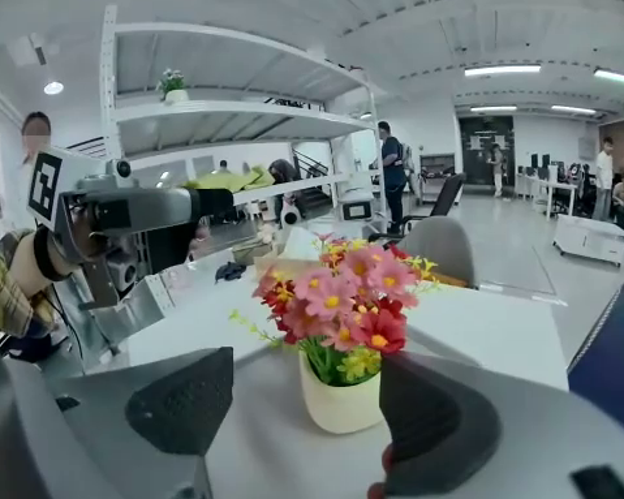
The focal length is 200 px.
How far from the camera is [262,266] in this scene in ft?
1.865

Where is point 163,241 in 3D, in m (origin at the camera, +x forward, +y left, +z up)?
(0.173, 0.153, 0.009)

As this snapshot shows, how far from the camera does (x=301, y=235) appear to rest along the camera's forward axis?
1.906ft

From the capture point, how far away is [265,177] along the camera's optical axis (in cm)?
100.9

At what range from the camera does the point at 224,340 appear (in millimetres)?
347

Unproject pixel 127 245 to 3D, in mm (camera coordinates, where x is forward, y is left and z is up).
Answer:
(139, 169, 5)

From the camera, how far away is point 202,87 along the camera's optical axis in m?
1.024

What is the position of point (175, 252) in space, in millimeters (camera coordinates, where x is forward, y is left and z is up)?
(186, 148, -2)

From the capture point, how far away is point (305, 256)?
0.527 meters

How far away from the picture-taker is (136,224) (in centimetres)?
10.2

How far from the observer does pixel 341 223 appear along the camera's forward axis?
1.722 meters

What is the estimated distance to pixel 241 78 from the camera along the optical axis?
107.6 centimetres

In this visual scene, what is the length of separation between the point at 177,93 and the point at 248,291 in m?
0.863
